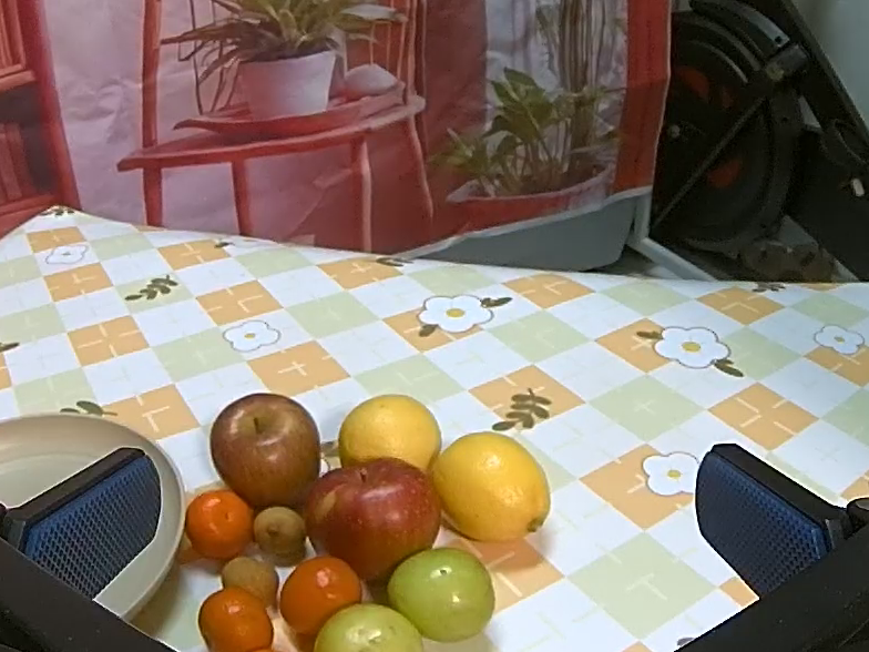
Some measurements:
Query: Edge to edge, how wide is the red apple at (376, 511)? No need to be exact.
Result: 6cm.
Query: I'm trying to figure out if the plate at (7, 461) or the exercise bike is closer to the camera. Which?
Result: The plate.
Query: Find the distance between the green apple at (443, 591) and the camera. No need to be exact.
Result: 35cm.
